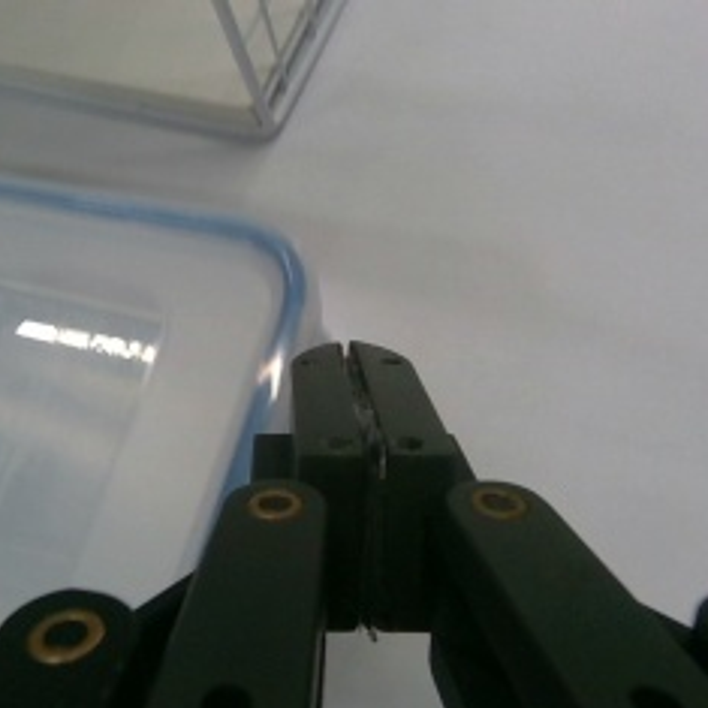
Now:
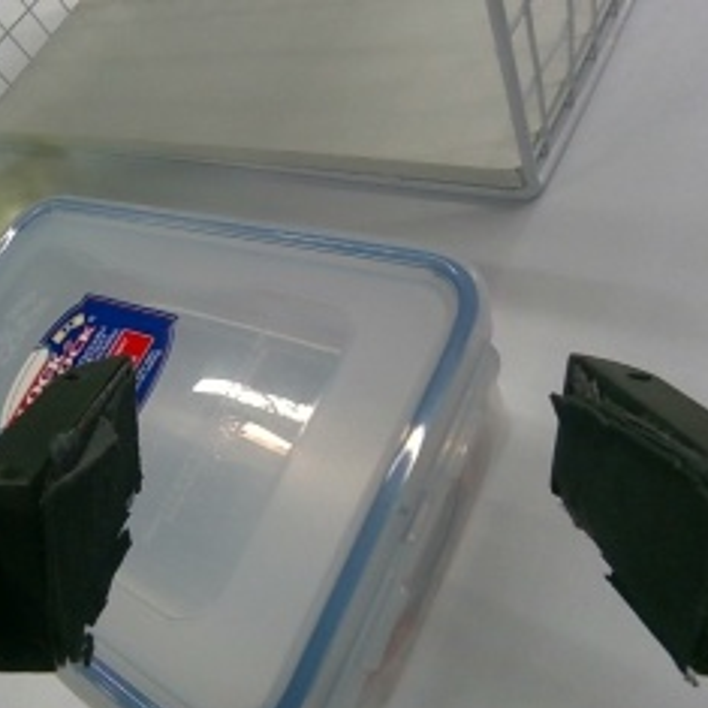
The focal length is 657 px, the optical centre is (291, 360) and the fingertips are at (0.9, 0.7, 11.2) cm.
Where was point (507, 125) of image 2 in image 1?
[232, 61]
